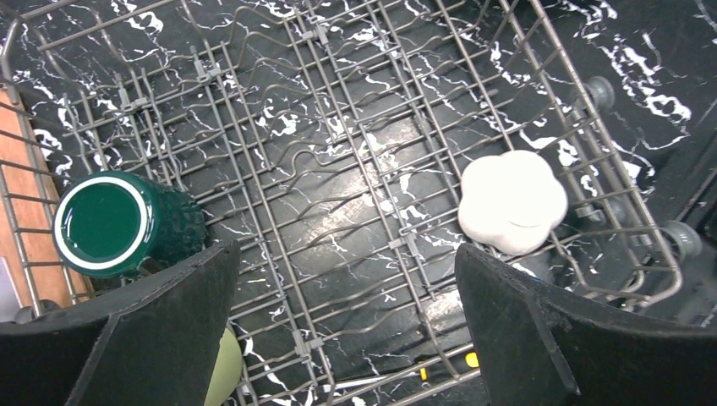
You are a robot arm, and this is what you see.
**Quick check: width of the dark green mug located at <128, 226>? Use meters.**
0.077 m

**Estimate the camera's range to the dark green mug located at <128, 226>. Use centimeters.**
26.8 cm

